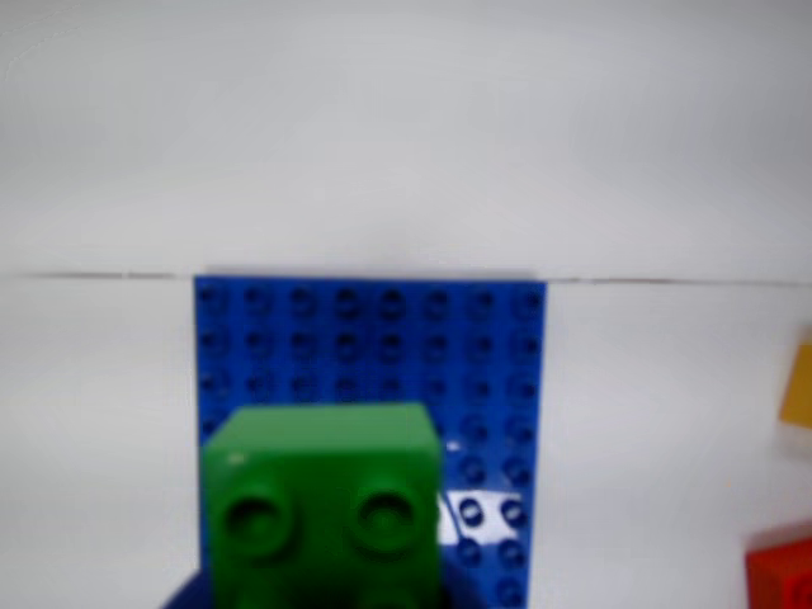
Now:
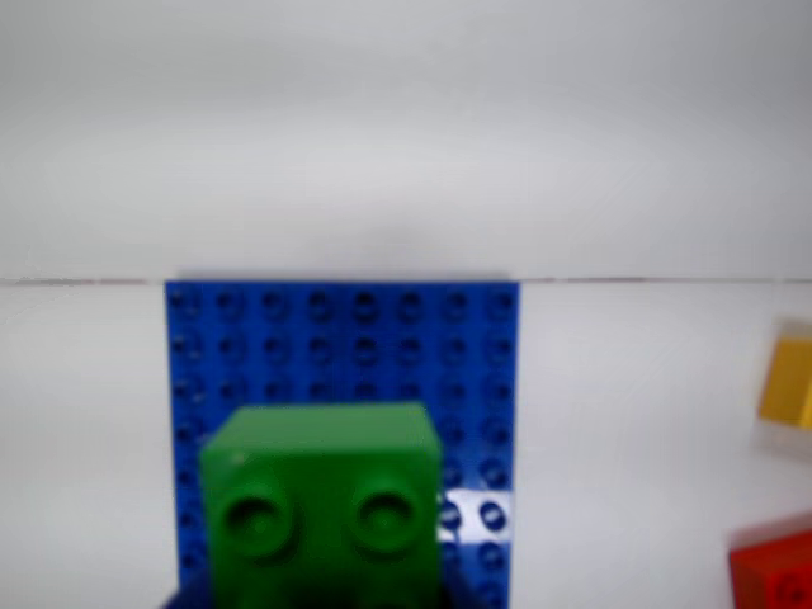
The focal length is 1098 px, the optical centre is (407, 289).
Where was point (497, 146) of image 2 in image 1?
[527, 147]
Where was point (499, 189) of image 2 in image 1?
[527, 190]
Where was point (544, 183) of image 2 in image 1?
[572, 184]
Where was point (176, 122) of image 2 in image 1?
[208, 116]
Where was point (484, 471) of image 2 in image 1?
[506, 469]
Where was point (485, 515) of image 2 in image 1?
[506, 513]
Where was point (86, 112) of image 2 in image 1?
[118, 104]
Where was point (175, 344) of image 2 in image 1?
[203, 338]
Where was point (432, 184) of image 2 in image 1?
[460, 183]
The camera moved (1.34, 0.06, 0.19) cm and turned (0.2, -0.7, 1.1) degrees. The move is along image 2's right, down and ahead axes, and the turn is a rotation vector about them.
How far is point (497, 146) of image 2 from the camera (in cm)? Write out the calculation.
Match in image 1: (527, 147)
Lens distortion: small
With the camera's turn undone = (527, 147) rotated by (-0.2, 0.7, -1.1) degrees = (538, 148)
Disparity in x = 538 − 497 = 41 px
Pixels from centre = 538 − 407 = 131 px
Depth = (focal length × move right − pixels from centre × move ahead) / disparity = (1098 × 1.34 − 131 × 0.19) / 41 = (1471.32 − 24.89) / 41 = 1446.43 / 41 = 35.3 cm
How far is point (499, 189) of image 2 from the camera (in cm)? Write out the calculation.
Match in image 1: (527, 190)
Lens distortion: small
With the camera's turn undone = (527, 190) rotated by (-0.2, 0.7, -1.1) degrees = (539, 191)
Disparity in x = 539 − 499 = 40 px
Pixels from centre = 539 − 407 = 132 px
Depth = (focal length × move right − pixels from centre × move ahead) / disparity = (1098 × 1.34 − 132 × 0.19) / 40 = (1471.32 − 25.08) / 40 = 1446.24 / 40 = 36.2 cm
